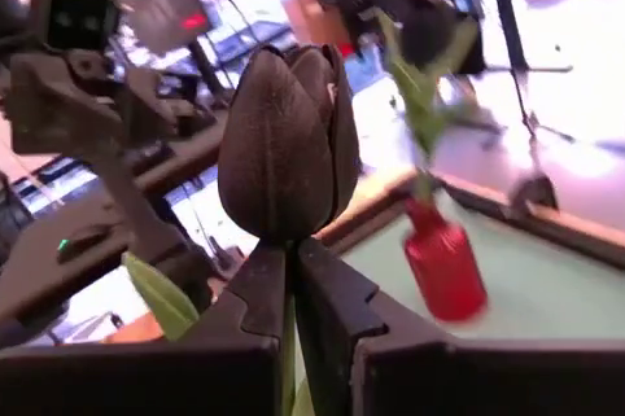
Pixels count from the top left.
Question: Planning a pinch grasp on the red vase: how wide is it? Report lengths in metres. A rough figure will do.
Answer: roughly 0.05 m

Question: Please report the distance between the lens and the red vase. Report lengths in metres. A rough figure will do.
Answer: roughly 0.38 m

